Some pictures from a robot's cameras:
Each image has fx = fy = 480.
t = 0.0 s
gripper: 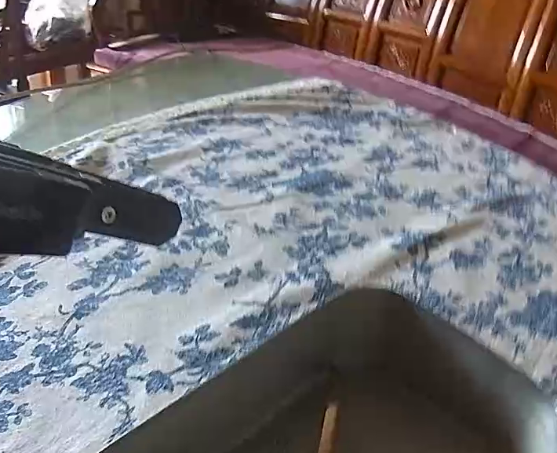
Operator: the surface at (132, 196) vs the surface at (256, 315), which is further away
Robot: The surface at (256, 315).
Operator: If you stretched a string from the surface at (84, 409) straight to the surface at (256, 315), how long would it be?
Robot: Roughly 4 in.
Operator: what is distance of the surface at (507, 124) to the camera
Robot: Roughly 42 in.
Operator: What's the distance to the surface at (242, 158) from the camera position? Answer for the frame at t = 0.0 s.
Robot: Roughly 19 in.
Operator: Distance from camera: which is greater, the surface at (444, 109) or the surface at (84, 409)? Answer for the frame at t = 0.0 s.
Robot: The surface at (444, 109).
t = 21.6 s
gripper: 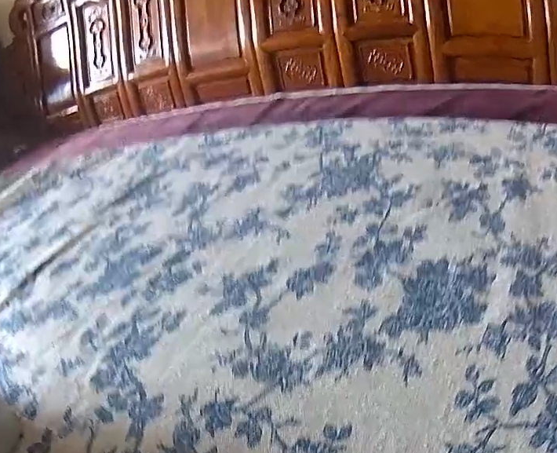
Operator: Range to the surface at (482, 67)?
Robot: Roughly 39 in.
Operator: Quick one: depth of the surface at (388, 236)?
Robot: Roughly 12 in.
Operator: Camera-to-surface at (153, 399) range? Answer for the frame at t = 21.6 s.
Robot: Roughly 9 in.
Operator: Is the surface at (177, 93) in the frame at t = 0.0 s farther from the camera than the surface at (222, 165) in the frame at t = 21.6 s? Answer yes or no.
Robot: Yes.
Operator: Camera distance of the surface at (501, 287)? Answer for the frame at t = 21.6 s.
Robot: Roughly 9 in.
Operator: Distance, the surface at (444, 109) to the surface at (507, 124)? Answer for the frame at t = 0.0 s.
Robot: Roughly 6 in.
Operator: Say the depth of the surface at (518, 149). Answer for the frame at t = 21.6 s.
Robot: Roughly 15 in.
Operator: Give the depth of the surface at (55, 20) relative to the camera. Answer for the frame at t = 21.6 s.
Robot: Roughly 61 in.
